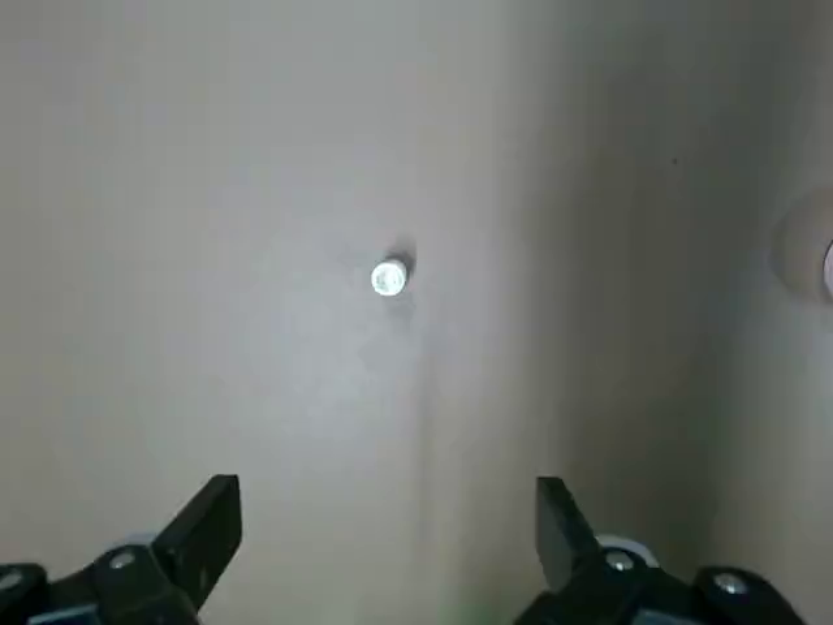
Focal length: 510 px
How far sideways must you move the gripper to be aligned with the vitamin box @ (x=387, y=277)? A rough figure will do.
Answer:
Left by 0.03 m.
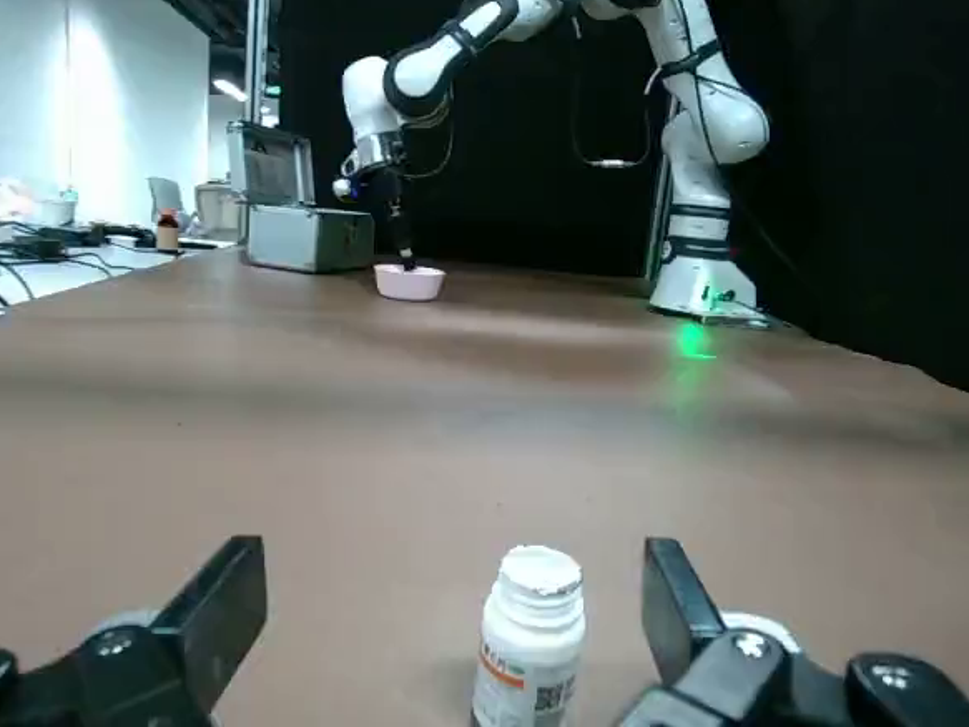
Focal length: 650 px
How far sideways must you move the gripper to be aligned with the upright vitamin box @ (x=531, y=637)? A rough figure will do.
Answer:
Right by 0.02 m.
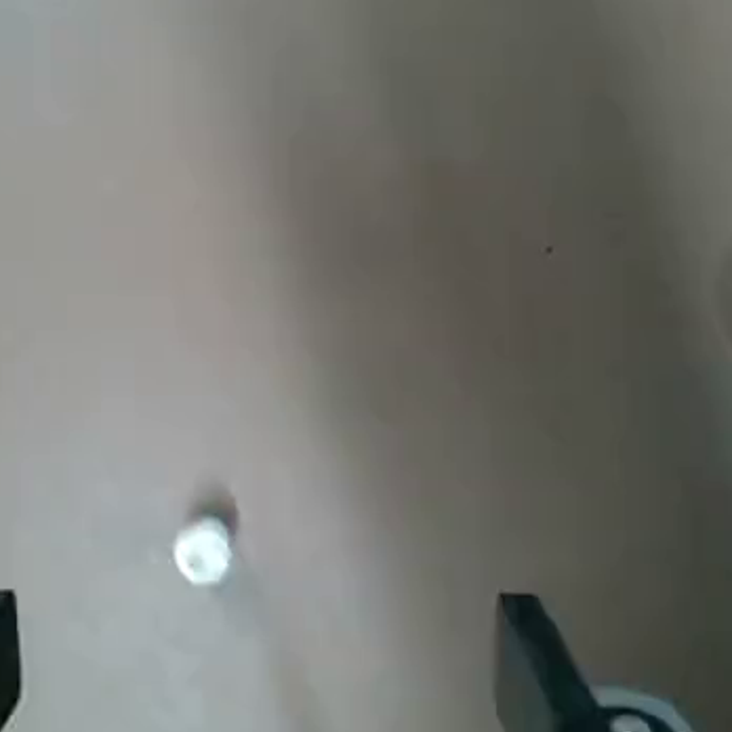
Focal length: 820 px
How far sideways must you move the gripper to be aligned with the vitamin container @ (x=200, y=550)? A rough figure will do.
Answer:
Left by 0.06 m.
